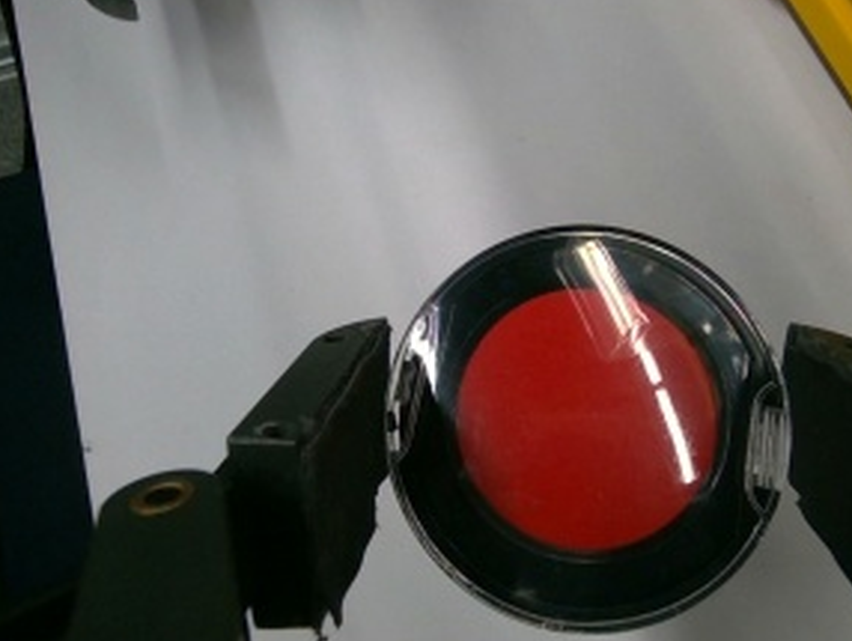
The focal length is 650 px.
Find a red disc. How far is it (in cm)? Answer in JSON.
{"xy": [585, 412], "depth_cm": 8.3}
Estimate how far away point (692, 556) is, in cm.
7.8
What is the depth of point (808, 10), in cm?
22.9
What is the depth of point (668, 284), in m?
0.087
